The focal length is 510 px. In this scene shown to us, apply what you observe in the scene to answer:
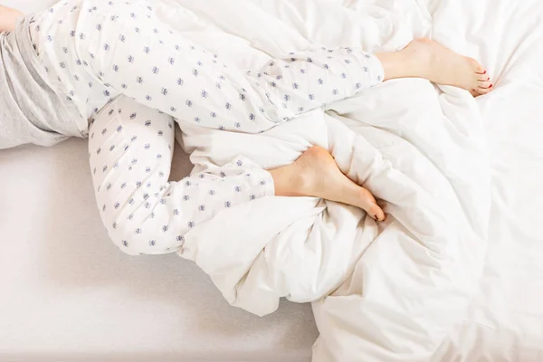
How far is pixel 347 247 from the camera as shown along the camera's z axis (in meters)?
0.88

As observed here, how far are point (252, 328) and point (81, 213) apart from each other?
0.42 m

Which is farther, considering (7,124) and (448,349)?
(7,124)

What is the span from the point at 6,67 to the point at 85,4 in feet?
0.70

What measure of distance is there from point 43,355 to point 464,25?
106 centimetres

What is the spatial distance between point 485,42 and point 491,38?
0.02 meters

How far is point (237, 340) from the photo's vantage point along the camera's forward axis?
36.7 inches

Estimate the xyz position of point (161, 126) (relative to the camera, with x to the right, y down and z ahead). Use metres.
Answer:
(-0.22, -0.11, 1.02)

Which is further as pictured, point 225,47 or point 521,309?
point 225,47

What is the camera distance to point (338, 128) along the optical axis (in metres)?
0.99

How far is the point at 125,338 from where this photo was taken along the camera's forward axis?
0.93 metres

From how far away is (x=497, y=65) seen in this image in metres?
1.06

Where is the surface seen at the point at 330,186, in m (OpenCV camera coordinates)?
(0.11, 0.01, 0.92)

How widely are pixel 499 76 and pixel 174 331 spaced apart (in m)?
0.82

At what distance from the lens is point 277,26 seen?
1.08 m

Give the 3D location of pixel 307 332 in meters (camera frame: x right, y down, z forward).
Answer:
(0.07, 0.28, 0.94)

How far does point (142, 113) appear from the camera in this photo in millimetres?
1012

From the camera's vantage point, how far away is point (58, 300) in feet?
3.17

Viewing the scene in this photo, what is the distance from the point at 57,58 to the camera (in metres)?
0.98

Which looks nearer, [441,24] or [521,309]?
[521,309]

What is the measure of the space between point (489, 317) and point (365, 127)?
1.32 ft
